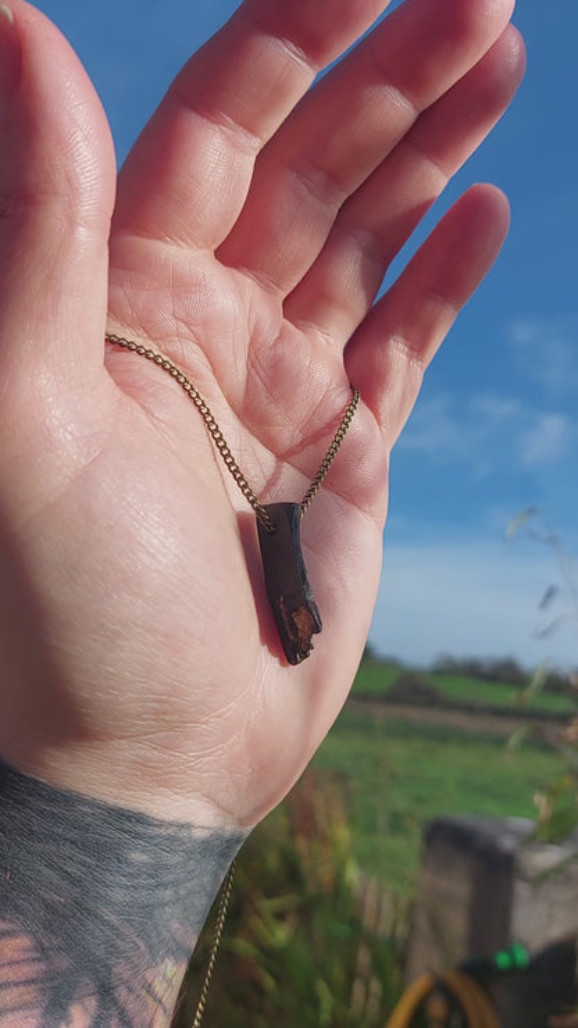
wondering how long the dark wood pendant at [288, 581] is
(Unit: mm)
It measures roughly 31mm.
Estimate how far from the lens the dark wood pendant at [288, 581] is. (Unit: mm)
Looks like 276mm.
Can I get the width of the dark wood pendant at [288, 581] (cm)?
About 0.8cm across.
